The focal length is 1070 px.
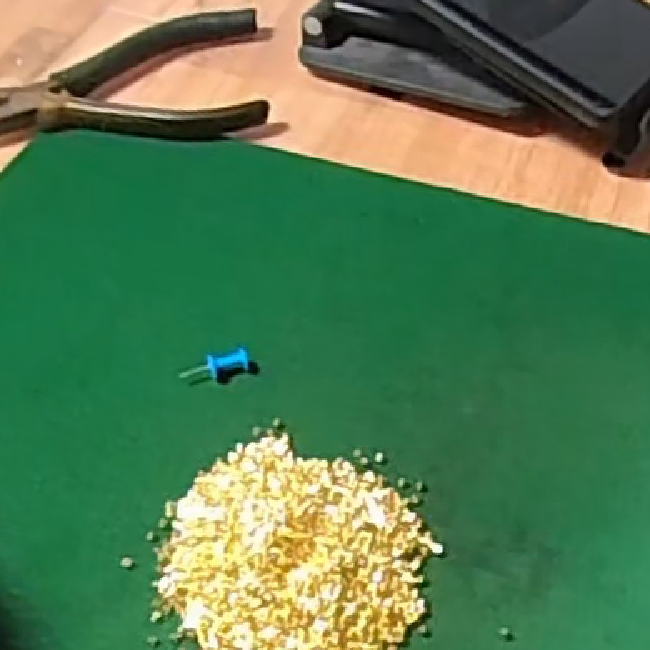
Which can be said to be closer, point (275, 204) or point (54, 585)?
point (54, 585)

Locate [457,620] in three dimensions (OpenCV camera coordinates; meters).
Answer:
(0.035, 0.079, 0.288)

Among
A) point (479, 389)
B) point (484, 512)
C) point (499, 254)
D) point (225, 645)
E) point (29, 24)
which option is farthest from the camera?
point (29, 24)

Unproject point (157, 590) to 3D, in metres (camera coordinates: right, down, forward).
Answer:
(-0.046, 0.073, 0.295)

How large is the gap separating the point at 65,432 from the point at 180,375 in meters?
0.041

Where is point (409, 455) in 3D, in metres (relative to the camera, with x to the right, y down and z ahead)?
(0.025, 0.039, 0.324)

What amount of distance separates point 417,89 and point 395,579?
21.9cm

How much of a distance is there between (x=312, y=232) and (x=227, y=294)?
43mm

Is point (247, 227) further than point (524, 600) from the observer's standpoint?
Yes

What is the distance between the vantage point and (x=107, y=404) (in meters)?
0.344

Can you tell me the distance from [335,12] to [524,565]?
10.22 inches

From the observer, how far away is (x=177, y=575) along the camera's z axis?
29.5 cm

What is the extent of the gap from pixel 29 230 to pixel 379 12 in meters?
0.175

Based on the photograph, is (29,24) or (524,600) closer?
(524,600)

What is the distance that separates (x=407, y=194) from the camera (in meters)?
0.409

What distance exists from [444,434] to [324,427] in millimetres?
37

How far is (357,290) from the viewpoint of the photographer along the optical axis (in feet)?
1.242

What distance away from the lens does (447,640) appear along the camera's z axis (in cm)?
28.4

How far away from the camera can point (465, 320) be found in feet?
1.198

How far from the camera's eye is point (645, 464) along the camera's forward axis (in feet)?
1.058

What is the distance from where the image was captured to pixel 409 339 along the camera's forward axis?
0.359 meters

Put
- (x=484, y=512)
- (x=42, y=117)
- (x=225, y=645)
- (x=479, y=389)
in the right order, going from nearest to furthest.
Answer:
(x=225, y=645) → (x=484, y=512) → (x=479, y=389) → (x=42, y=117)

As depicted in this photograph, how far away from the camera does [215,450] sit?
327mm
